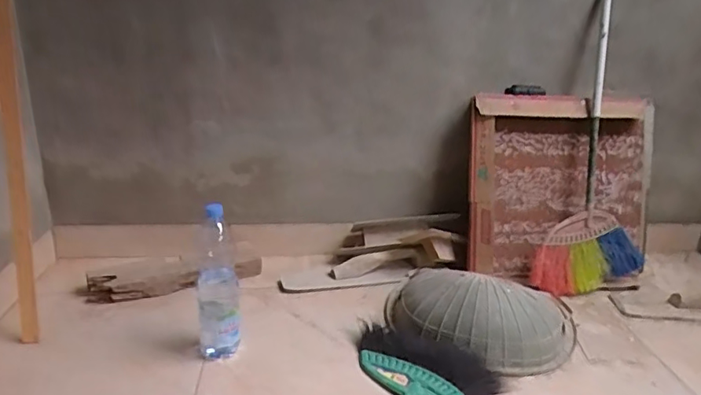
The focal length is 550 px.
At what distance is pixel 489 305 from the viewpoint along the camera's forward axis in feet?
3.821

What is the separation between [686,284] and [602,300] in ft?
1.096

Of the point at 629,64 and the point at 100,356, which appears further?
the point at 629,64

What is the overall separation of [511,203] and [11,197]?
127.5 centimetres

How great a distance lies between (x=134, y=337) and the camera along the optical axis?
125.9cm

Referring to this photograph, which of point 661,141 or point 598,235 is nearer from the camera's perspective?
point 598,235

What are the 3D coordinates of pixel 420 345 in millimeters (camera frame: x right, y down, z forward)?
(148, 314, 1180)

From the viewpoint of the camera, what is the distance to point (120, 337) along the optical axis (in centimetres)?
126.5

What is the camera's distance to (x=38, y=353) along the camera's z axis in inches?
47.46

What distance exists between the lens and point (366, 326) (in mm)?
1209

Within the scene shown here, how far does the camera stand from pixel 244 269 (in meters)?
1.537

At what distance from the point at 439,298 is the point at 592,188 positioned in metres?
0.663

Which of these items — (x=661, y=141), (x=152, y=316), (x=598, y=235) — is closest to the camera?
(x=152, y=316)

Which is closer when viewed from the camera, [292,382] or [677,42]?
[292,382]

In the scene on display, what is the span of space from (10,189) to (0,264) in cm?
18.9

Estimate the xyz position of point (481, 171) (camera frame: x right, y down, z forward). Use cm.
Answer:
(37.0, -7.4, 156.4)

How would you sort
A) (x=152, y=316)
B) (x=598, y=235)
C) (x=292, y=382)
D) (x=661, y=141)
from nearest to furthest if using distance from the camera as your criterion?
(x=292, y=382) < (x=152, y=316) < (x=598, y=235) < (x=661, y=141)

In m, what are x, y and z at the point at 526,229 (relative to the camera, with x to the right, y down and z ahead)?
(0.494, 0.089, 1.548)

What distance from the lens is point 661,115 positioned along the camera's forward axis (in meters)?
1.642

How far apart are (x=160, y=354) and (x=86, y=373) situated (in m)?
0.150

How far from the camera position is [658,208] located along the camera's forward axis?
71.36 inches

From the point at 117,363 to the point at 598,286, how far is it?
3.985 feet

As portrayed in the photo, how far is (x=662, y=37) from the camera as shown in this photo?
5.685 ft
